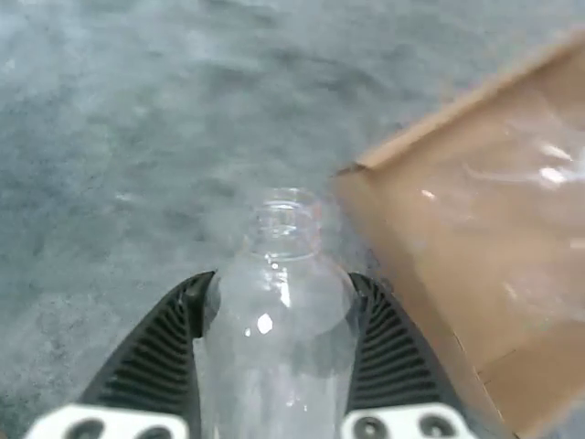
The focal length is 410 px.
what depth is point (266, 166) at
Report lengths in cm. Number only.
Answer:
22.5
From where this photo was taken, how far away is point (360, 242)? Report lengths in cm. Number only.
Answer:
23.4
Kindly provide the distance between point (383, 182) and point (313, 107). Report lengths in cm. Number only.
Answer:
5.9
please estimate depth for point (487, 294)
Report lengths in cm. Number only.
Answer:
24.9
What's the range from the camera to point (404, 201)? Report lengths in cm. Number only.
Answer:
24.4
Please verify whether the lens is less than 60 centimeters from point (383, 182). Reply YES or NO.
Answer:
YES
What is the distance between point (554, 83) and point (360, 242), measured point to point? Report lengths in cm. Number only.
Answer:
15.8
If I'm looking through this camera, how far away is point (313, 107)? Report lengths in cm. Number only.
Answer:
23.2
